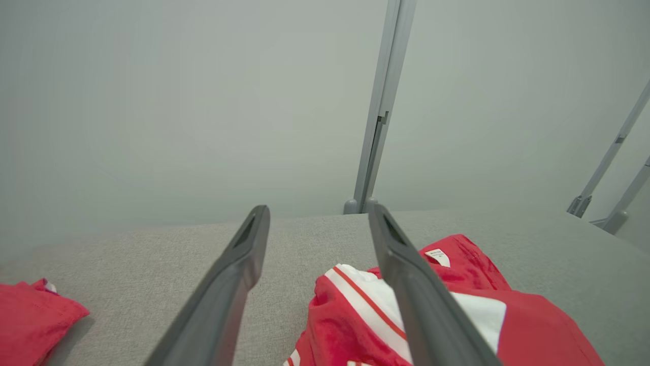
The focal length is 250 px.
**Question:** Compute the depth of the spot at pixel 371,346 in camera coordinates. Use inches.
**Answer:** 6.3 in

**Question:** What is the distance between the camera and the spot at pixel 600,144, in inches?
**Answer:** 35.2 in

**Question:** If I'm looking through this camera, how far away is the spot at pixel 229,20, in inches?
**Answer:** 18.3 in

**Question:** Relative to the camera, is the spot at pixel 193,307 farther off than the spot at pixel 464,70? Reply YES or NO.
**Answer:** NO

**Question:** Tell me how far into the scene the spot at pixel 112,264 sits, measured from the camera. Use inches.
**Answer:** 11.8 in

